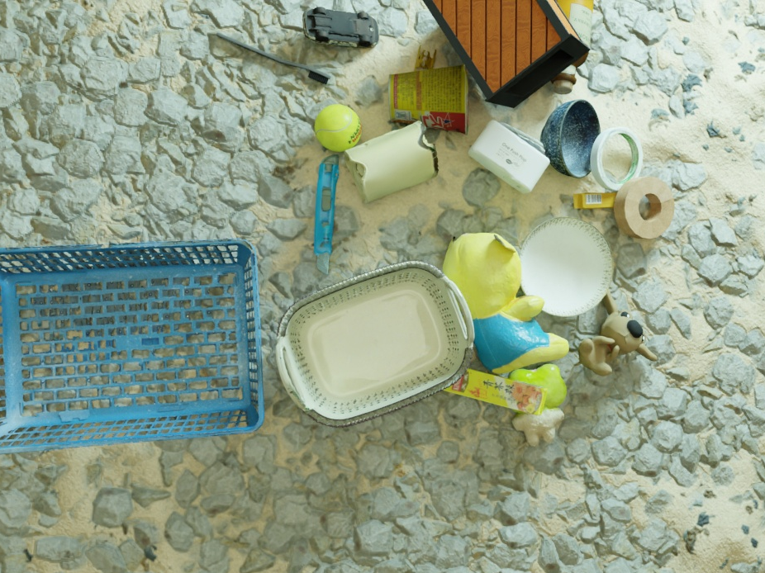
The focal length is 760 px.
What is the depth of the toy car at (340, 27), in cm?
109.3
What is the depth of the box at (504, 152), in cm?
109.7
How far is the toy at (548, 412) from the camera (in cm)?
111.7
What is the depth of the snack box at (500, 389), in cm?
108.8
